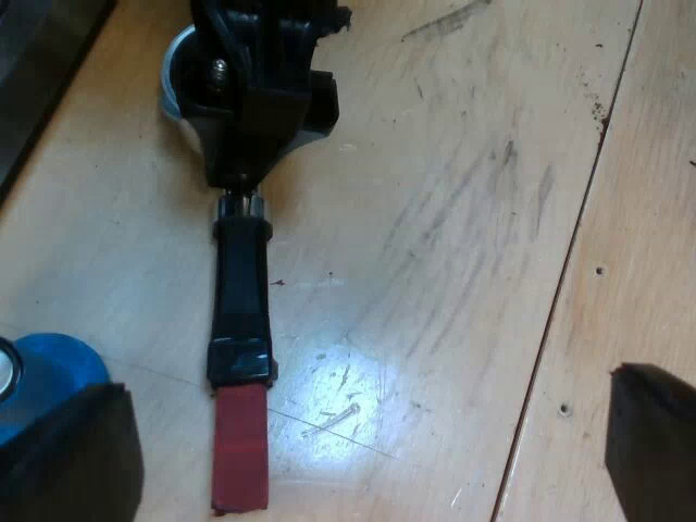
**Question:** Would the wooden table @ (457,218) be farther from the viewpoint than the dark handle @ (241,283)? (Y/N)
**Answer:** Y

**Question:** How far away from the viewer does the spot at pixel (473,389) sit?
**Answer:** 29.8 cm

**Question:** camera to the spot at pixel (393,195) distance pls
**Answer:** 32.0 cm

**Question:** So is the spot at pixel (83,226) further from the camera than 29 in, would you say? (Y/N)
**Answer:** N

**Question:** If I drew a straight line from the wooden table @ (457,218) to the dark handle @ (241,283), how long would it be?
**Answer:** 11.3 cm

